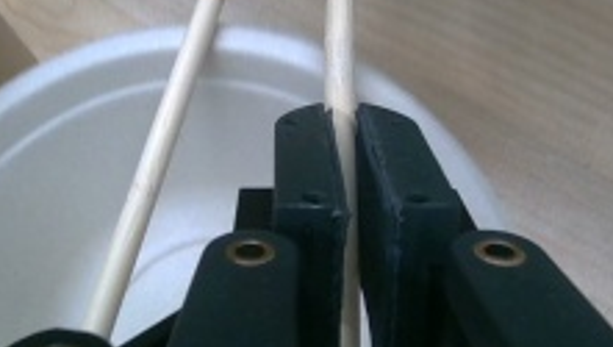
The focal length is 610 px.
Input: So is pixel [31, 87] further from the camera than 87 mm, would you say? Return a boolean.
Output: true
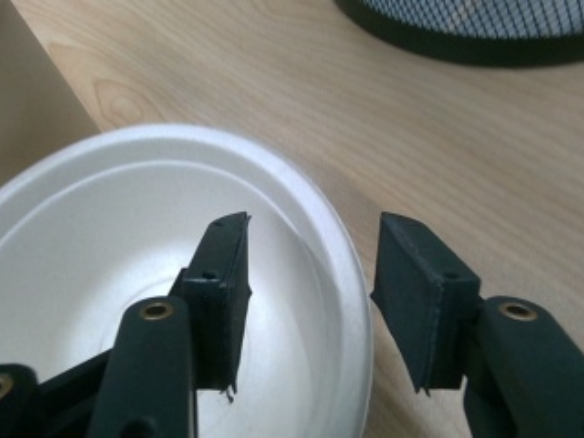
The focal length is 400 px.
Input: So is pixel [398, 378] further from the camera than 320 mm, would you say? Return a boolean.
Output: false
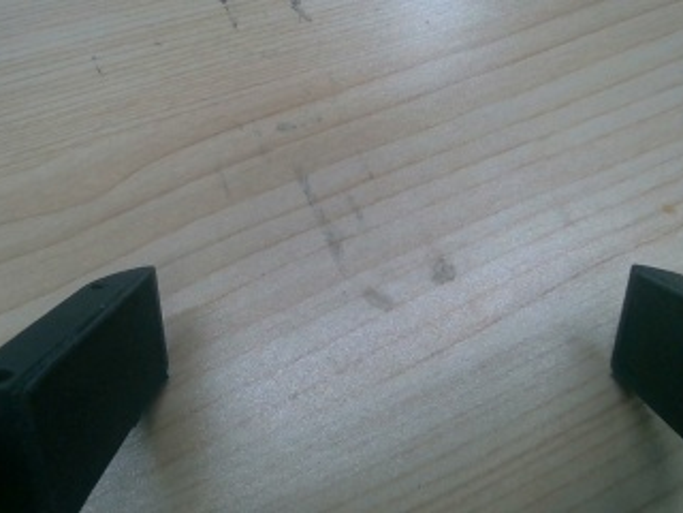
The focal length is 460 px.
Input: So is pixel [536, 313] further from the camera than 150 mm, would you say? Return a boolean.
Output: false
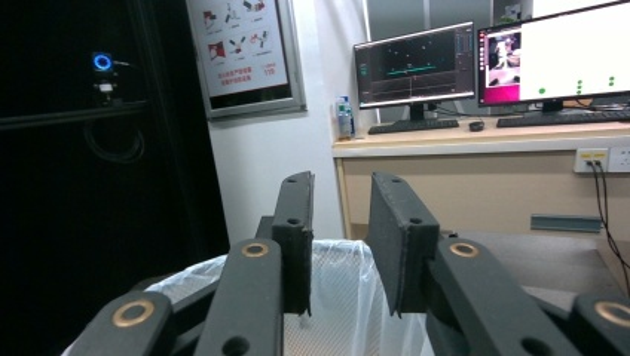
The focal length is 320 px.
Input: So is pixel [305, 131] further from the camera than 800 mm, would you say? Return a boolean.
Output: true
